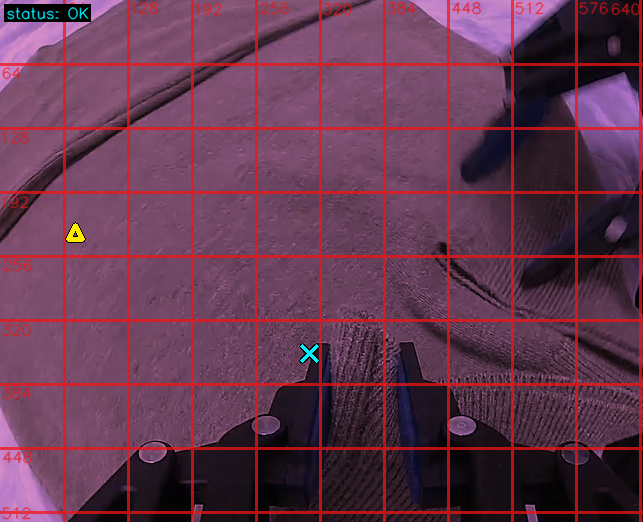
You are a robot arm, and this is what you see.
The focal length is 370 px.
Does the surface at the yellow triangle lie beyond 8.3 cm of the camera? yes
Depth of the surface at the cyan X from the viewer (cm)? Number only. 14.6
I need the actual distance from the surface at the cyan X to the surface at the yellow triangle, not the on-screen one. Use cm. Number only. 14.9
